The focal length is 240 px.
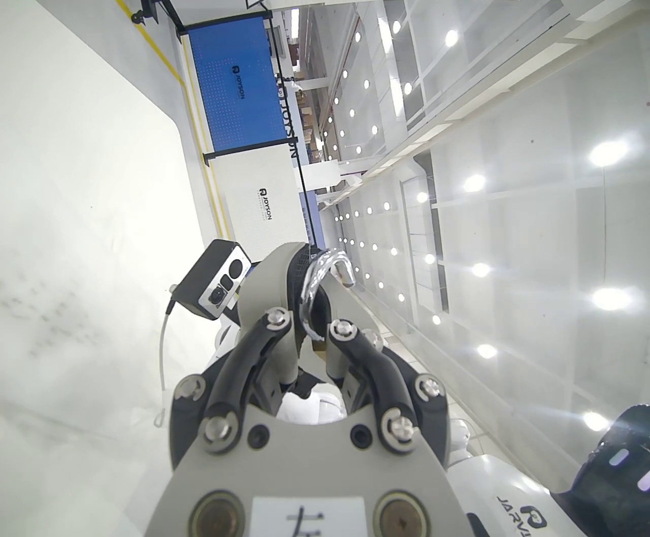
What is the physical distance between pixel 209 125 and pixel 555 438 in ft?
27.542

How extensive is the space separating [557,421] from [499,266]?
339.8cm

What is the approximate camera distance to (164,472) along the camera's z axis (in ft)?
1.122

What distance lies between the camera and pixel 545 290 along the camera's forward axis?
14.816ft

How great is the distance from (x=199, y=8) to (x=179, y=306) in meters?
3.374

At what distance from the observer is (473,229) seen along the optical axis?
5.626 m

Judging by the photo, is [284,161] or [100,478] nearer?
[100,478]

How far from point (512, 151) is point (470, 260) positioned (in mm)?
2462

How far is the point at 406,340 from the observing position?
804.3cm

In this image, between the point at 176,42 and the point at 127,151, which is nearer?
the point at 127,151

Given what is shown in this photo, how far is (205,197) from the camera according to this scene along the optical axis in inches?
104.94

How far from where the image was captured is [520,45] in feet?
12.077

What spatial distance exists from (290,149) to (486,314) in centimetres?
585.0

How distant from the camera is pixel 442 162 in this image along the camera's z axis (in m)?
6.017

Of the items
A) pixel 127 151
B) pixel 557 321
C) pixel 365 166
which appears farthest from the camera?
pixel 365 166

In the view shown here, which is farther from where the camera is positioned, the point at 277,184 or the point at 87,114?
the point at 277,184

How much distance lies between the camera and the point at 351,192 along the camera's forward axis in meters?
9.024

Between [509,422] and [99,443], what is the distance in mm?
7964

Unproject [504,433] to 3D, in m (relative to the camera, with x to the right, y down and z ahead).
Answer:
(4.666, 4.082, 5.638)

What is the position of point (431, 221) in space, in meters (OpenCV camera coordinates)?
(3.180, -1.260, 6.634)

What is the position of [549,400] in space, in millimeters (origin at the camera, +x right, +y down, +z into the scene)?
(4866, 2769, 4665)

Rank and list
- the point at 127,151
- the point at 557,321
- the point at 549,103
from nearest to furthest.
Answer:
the point at 127,151, the point at 549,103, the point at 557,321

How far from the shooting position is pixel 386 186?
7.739 metres
